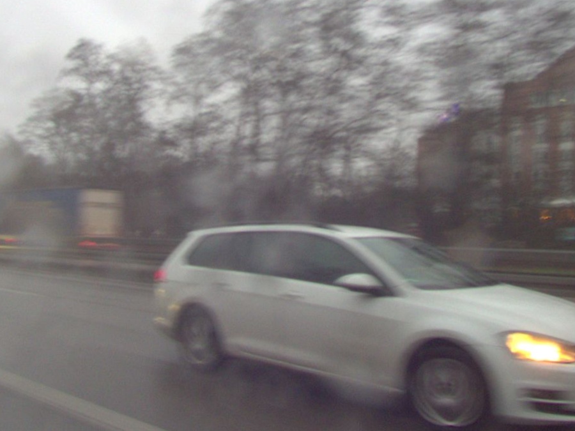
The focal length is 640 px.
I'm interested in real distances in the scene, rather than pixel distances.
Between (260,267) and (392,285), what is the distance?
52.9 inches

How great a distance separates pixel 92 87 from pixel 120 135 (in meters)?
12.1

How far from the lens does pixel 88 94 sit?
59610 millimetres

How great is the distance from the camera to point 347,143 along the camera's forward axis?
35.9 m

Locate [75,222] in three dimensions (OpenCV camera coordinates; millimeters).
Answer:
(-13254, 439, 39070)

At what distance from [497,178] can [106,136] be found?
103 feet

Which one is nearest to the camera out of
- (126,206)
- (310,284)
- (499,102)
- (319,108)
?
(310,284)

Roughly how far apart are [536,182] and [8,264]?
25310 mm

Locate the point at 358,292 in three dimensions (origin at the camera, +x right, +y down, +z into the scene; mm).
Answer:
(621, 657, 5638)

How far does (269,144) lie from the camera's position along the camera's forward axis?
131ft

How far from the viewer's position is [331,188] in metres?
36.0

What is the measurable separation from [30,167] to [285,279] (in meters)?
73.2

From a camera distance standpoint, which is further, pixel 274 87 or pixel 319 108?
pixel 274 87

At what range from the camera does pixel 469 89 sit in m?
34.6

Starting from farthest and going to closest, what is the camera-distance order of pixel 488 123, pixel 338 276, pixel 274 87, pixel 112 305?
pixel 274 87 > pixel 488 123 > pixel 112 305 > pixel 338 276

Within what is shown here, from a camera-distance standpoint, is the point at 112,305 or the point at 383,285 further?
the point at 112,305

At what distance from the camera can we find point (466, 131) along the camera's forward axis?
115ft

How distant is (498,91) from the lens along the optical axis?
36.4 metres

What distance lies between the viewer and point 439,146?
34.7m

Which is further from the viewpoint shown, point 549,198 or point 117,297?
point 549,198

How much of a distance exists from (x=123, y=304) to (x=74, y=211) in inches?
1148

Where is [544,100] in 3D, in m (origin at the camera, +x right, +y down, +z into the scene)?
(12.77, -5.56, 32.43)

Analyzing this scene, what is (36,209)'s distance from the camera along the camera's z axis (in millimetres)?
42584
